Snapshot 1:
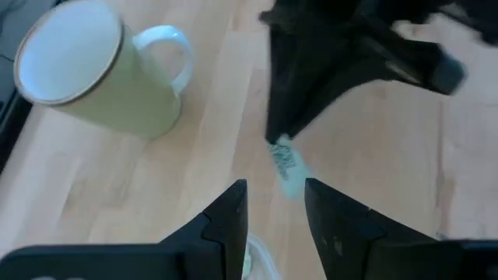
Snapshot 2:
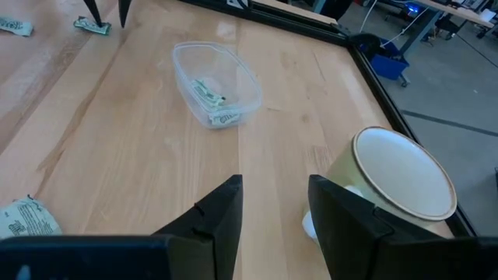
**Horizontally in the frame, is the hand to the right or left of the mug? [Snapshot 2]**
left

